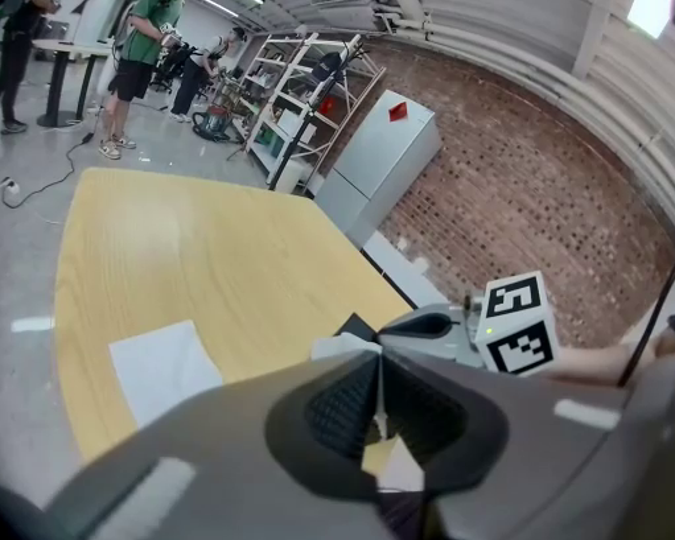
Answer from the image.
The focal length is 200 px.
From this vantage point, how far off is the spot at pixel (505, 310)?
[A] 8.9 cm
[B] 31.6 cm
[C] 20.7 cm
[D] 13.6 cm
[D] 13.6 cm
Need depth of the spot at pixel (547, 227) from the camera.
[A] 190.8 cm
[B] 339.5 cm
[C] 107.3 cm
[C] 107.3 cm
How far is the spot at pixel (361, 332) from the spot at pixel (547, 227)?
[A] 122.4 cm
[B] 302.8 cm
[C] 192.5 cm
[C] 192.5 cm
